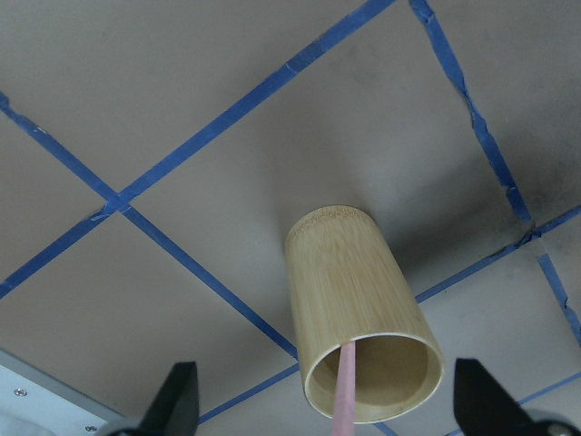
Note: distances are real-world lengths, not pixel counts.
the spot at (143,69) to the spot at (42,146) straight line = 87 mm
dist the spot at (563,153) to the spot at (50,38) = 356 mm
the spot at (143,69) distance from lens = 254 mm
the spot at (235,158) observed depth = 291 mm
